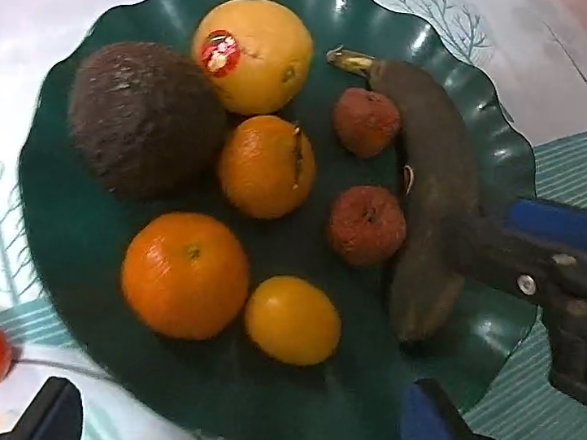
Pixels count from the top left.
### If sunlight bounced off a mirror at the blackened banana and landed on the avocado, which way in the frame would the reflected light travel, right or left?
Left

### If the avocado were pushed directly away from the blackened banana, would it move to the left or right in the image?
Left

